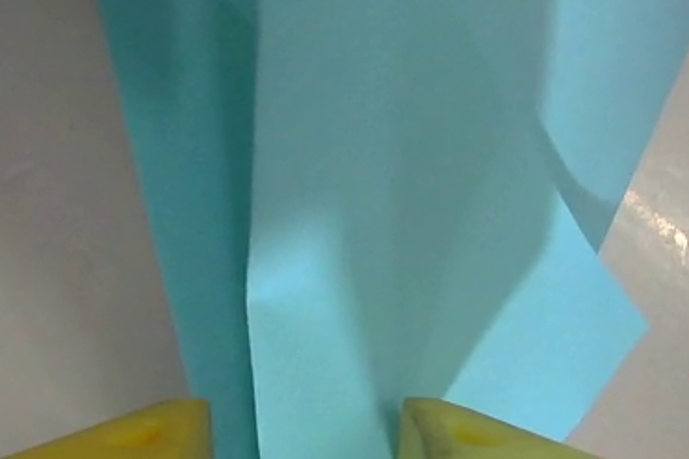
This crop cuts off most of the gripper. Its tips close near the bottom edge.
the sheet at (450,10) L/R of the fingertips ... right
TCP vertical move in camera frame for the sheet at (450,10) ... up
distance camera to the sheet at (450,10) ... 5 in
